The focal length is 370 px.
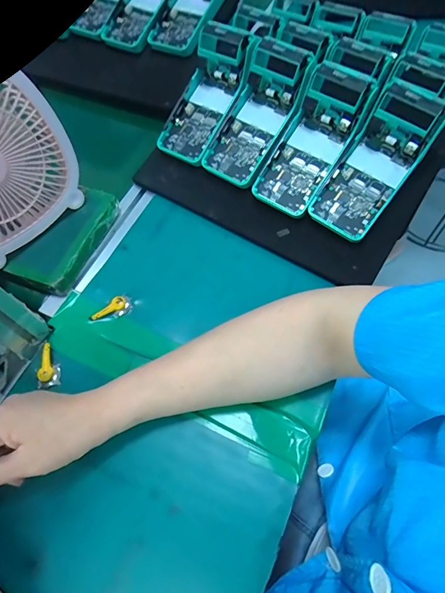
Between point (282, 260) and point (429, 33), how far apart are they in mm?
464

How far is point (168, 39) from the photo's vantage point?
0.59 m

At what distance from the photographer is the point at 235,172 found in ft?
1.59

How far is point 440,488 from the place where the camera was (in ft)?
0.79

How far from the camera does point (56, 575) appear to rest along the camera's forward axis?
1.023ft

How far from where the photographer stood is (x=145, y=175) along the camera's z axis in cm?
52.0

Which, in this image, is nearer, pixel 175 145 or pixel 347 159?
pixel 347 159

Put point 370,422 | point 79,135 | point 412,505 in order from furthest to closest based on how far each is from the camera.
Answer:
point 79,135 → point 370,422 → point 412,505

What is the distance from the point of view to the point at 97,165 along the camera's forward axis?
31.11 inches

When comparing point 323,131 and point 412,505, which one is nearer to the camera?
point 412,505

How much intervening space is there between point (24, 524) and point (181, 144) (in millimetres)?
469

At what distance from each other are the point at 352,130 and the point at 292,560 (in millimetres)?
518

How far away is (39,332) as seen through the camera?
39.8 centimetres

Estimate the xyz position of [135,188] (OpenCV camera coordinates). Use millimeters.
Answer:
(-127, -157, 536)

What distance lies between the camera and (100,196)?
485 mm

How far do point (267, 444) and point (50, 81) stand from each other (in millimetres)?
680

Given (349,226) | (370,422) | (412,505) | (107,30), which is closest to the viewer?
(412,505)

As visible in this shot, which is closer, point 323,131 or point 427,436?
point 427,436

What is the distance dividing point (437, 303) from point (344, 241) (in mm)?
188

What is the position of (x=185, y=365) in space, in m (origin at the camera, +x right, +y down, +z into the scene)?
(-0.035, 0.064, 0.344)

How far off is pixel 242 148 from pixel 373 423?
1.319 ft

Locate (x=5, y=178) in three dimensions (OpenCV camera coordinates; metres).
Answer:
(-0.238, -0.130, 0.403)

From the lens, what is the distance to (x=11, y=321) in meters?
0.35
